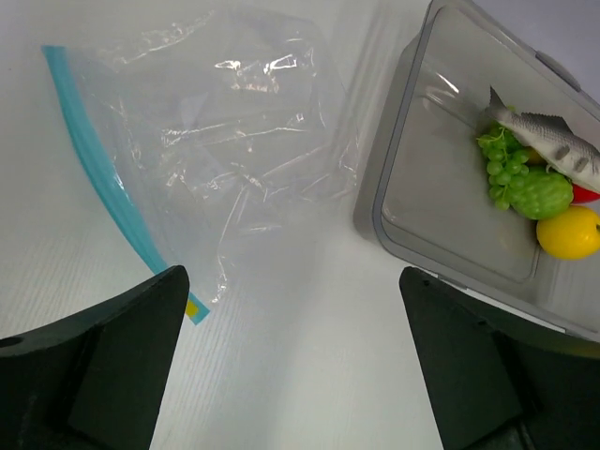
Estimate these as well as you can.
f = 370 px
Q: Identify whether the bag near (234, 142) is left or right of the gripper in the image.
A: left
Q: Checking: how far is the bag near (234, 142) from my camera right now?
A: 381mm
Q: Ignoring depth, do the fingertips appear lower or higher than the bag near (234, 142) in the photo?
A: lower
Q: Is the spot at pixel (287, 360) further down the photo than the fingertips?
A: yes
